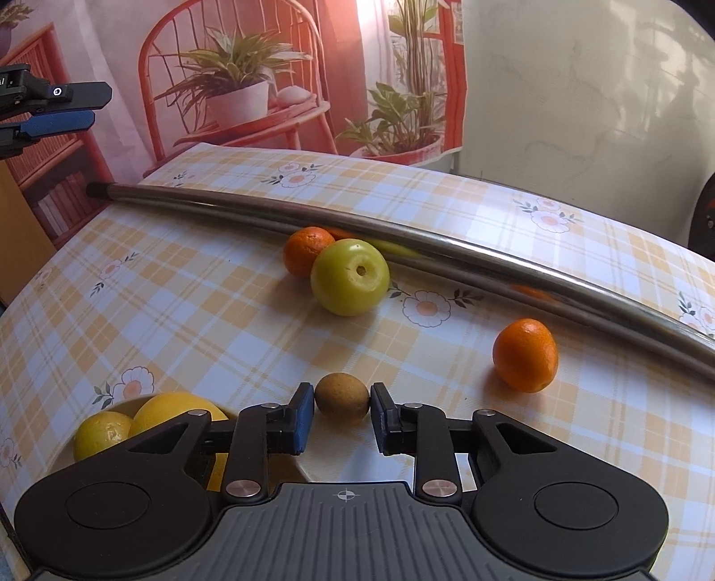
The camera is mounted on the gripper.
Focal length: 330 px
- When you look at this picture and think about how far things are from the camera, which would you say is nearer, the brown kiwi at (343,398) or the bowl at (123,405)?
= brown kiwi
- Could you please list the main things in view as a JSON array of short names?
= ["gripper", "round brown fruit", "green apple", "orange fruits", "bowl with yellow fruits", "metal bar", "checked floral tablecloth", "potted plants", "red chair"]
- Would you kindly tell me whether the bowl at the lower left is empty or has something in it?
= The bowl has yellow fruits in it.
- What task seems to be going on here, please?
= Picking up fruit
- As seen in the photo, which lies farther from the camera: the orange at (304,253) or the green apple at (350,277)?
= orange
